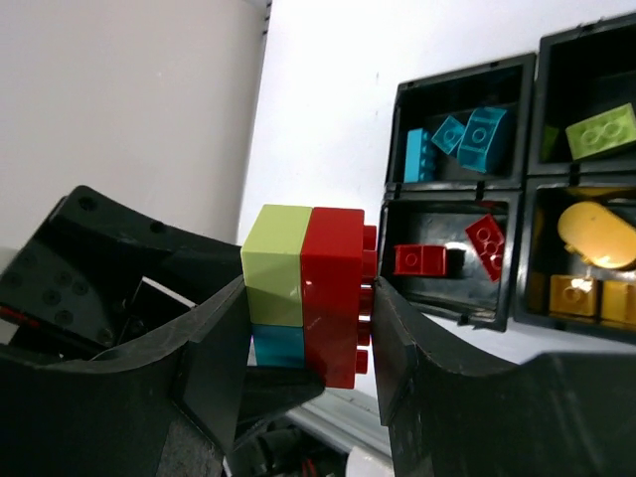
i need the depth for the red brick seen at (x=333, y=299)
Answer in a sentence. Its depth is about 129 mm.
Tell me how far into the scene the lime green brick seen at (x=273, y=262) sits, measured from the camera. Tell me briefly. Around 123 mm.
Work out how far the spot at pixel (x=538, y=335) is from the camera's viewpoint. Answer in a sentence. Its depth is about 372 mm.
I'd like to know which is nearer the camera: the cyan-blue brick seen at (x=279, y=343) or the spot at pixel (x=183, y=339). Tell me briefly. Should be the spot at pixel (x=183, y=339).
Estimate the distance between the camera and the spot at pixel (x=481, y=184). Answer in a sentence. The camera is 348 mm from the spot at pixel (x=481, y=184).
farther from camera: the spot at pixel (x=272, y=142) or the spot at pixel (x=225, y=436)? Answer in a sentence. The spot at pixel (x=272, y=142) sits farther back.
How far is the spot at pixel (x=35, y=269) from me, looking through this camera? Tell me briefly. About 161 mm.
